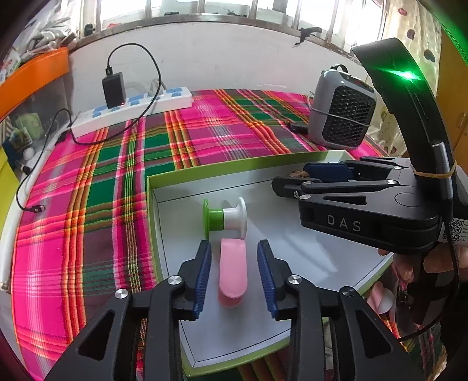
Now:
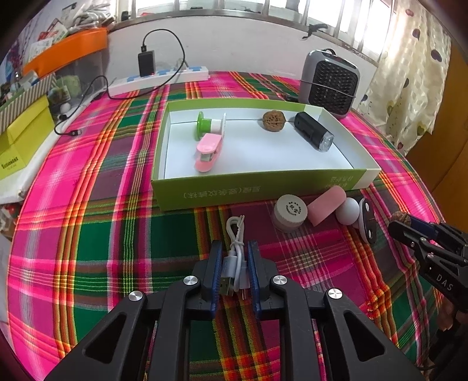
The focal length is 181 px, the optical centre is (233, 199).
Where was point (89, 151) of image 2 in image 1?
[60, 248]
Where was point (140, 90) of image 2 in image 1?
[109, 128]
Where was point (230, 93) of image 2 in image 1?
[224, 127]
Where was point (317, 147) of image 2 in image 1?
hidden
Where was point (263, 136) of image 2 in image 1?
[287, 212]
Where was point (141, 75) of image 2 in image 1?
[108, 106]
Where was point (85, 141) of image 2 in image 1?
[51, 227]
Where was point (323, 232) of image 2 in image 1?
hidden
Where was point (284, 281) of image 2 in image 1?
on the gripper
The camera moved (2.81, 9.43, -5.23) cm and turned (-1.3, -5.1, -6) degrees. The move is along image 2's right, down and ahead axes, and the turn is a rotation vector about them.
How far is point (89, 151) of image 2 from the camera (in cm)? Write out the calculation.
In image 1: (60, 248)
Lens distortion: too large to triangulate
Estimated depth: about 18.1 cm
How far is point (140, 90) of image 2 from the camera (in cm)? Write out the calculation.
In image 1: (109, 128)
Lens distortion: too large to triangulate
Estimated depth: about 32.1 cm
